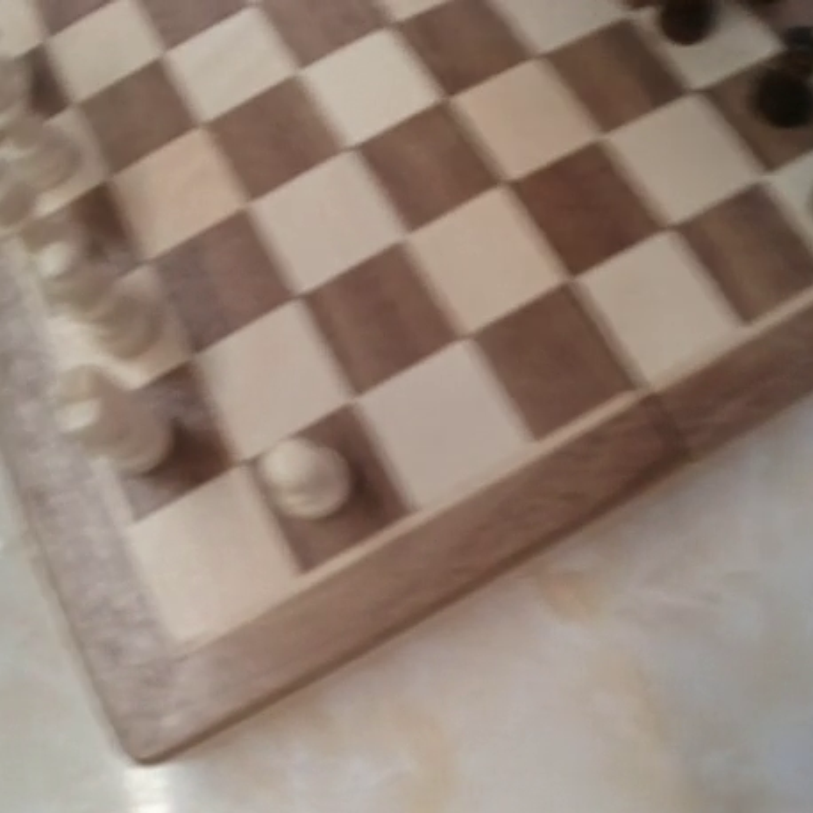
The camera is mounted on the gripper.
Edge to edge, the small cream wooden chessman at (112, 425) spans 1.5 centimeters.
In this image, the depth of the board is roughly 21.6 centimeters.
